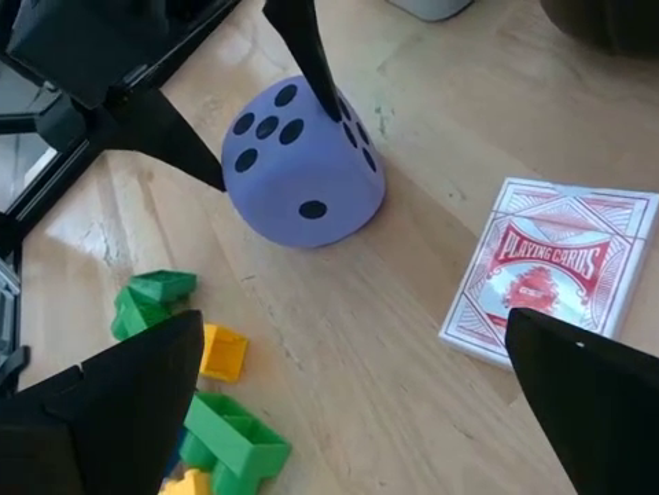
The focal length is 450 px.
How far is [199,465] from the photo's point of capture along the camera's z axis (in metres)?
0.25

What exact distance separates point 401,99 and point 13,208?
60.8cm

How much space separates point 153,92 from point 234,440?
0.656ft

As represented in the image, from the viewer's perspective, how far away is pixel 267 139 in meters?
0.26

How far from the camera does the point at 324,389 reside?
0.833ft

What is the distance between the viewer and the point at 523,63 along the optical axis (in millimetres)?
282

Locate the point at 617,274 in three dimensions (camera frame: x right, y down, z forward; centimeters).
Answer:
(11.8, 1.1, 18.7)

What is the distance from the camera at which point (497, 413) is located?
20.2 centimetres

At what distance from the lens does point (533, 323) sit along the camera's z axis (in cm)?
9.6

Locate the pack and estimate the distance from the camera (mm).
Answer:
(552, 270), 201 mm

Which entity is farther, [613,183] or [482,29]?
[482,29]

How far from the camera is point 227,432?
23.6cm

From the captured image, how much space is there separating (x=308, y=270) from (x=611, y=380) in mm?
235

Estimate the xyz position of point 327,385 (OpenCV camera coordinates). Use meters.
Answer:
(-0.002, 0.079, 0.255)

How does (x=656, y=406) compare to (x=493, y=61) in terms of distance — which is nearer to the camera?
(x=656, y=406)

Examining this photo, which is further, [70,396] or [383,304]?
[383,304]

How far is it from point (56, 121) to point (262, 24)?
0.35 metres

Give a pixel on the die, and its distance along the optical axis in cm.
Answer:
(305, 162), 24.1 cm

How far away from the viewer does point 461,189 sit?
266 millimetres
